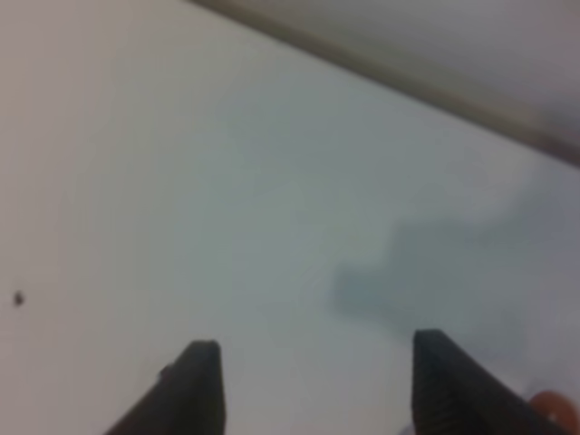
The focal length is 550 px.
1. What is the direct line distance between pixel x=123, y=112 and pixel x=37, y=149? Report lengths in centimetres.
5.3cm
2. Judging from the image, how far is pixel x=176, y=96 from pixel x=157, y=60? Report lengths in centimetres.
2.7cm
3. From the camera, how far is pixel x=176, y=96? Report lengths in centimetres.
32.9cm
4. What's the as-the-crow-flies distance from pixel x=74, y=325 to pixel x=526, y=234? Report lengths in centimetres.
24.8cm
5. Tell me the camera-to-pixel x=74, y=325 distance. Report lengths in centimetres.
29.4cm
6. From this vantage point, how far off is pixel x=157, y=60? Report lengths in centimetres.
33.4cm
